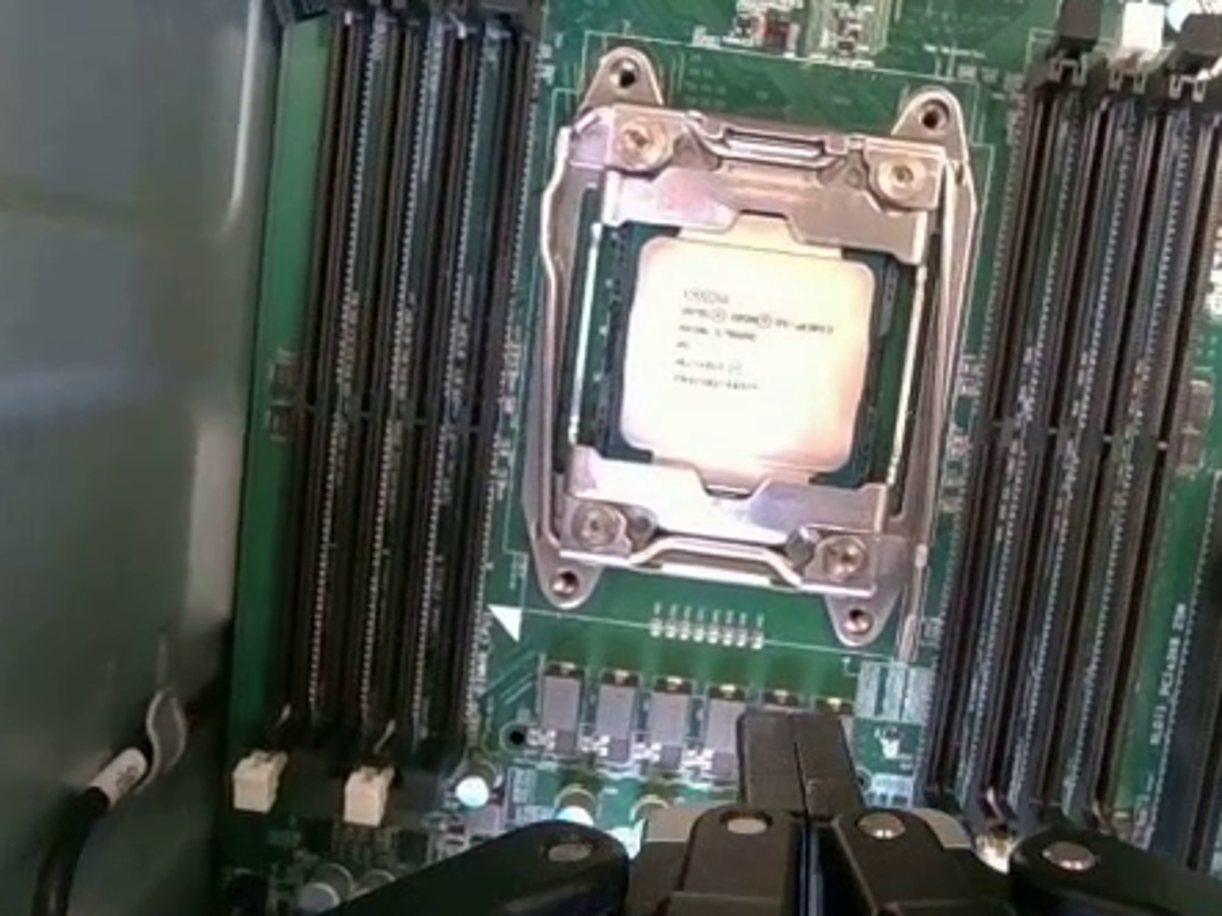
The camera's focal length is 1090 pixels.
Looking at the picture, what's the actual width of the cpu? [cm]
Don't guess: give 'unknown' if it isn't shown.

Something like 4.3 cm.

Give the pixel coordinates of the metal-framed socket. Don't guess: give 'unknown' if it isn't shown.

<599, 188>

